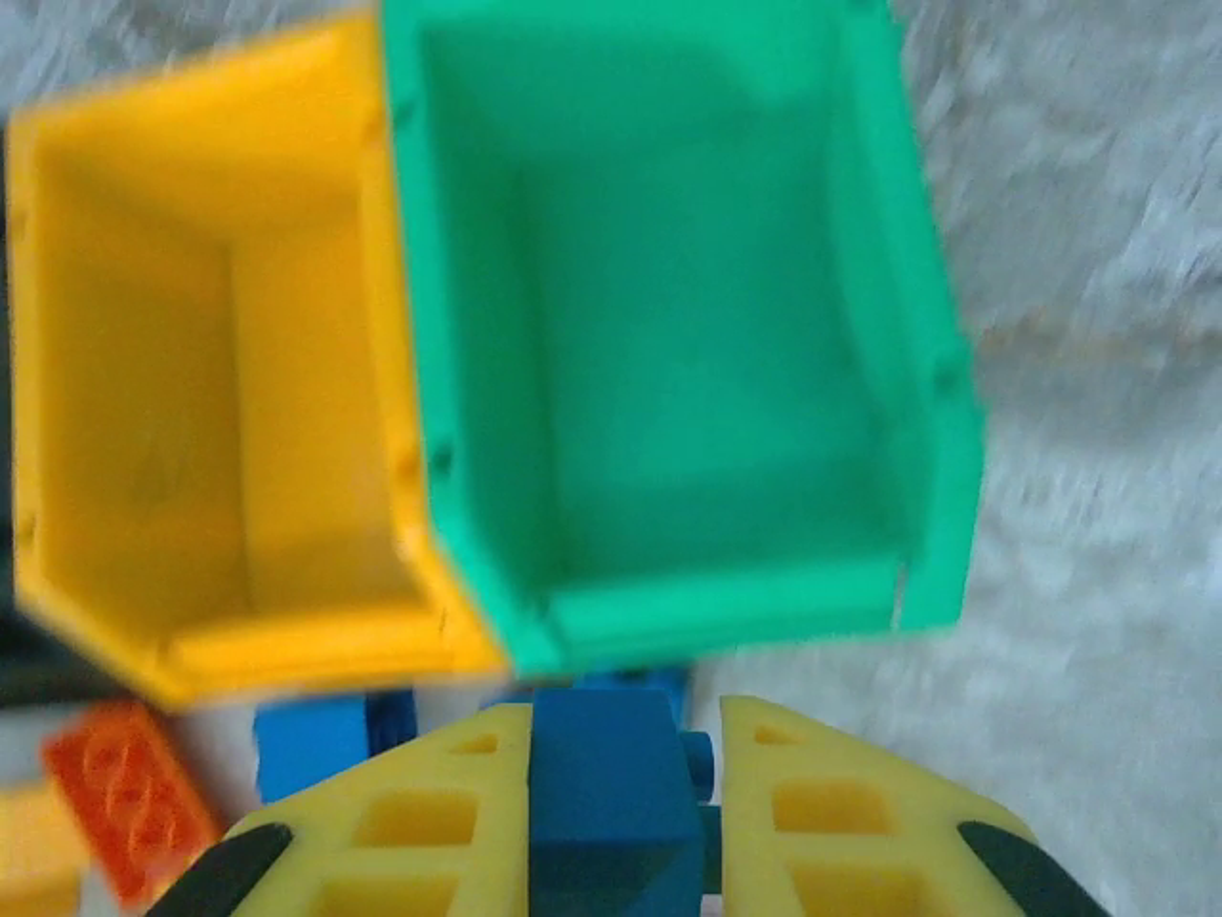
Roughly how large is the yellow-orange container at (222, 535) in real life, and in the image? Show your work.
Physical span ≈ 18.1 cm
Edges: (151, 76), (273, 691)
Span in pixels = √((273 − 151)² + (691 − 76)²) = 627 px
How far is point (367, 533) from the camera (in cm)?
26.0
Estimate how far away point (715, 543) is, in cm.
23.2
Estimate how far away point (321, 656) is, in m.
0.220
